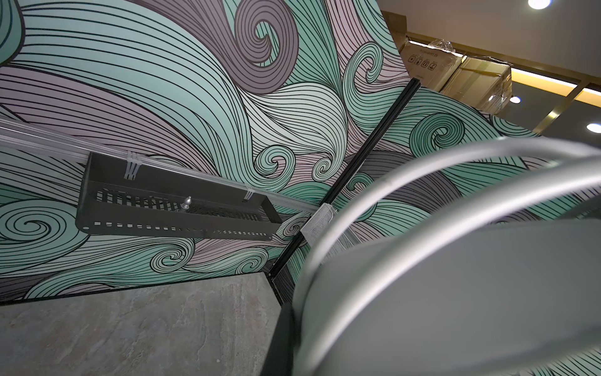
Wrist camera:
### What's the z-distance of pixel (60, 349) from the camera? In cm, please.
44.2 centimeters.

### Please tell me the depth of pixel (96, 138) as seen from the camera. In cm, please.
38.9 centimeters.

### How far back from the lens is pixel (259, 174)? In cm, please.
64.3 centimeters.

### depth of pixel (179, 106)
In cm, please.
42.6 centimeters.

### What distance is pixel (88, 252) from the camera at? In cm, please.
50.9 centimeters.

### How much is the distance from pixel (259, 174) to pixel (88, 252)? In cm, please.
45.3 centimeters.

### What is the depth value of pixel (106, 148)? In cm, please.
38.9 centimeters.

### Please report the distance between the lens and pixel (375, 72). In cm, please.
64.5 centimeters.

